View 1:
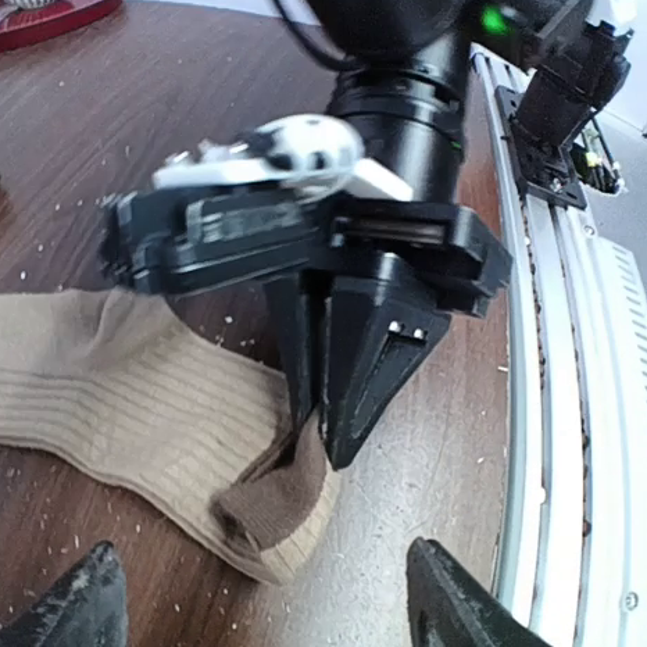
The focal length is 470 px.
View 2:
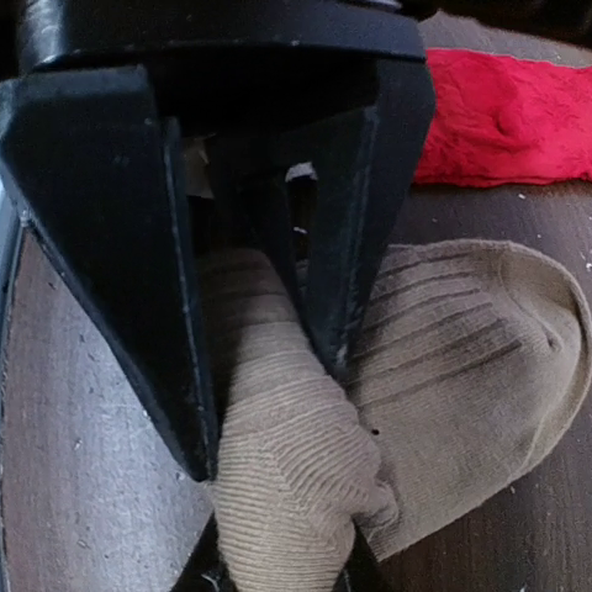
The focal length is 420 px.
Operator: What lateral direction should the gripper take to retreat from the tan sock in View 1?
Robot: Right.
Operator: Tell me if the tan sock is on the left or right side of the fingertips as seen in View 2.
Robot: Right.
